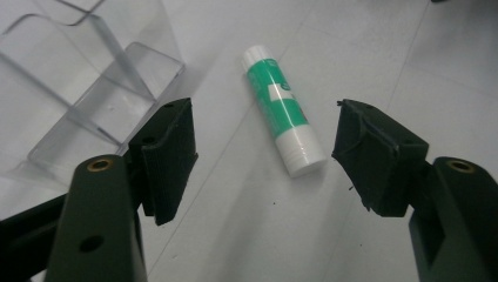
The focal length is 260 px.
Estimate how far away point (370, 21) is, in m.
0.226
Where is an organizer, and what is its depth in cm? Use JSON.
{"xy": [73, 127], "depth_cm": 19.1}
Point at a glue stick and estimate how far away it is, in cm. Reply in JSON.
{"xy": [296, 141], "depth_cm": 15.6}
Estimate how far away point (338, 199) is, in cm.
16.6
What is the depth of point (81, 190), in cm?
6.5
